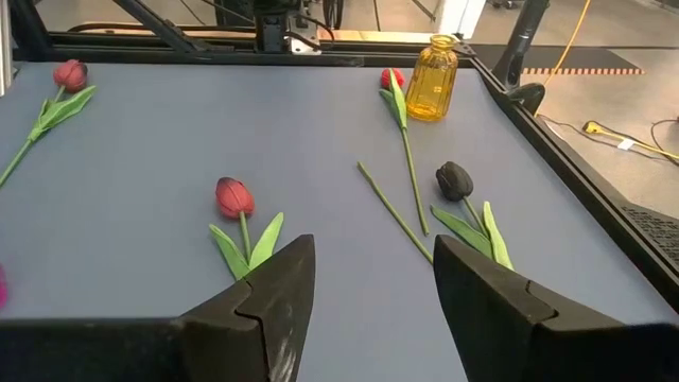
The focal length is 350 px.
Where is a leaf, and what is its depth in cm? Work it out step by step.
Position in the image: (470, 235)
Endpoints: (430, 206), (491, 251)
Span in pixels = √((491 - 430)² + (251 - 206)²) = 76 px
True span ≈ 7.9 cm
Distance from the camera = focal length × true span / span in pixels = 350 × 7.9 / 76 = 36.4 cm
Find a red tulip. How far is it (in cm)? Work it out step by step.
Position in the image: (234, 196)
Endpoints: (216, 201), (248, 193)
Span in pixels = √((248 - 216)² + (201 - 193)²) = 33 px
True span ≈ 3.2 cm
Distance from the camera = focal length × true span / span in pixels = 350 × 3.2 / 33 = 33.9 cm
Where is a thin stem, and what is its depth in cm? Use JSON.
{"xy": [362, 169], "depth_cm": 42.2}
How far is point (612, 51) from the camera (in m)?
3.375
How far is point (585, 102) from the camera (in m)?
2.588
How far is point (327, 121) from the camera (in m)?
0.495
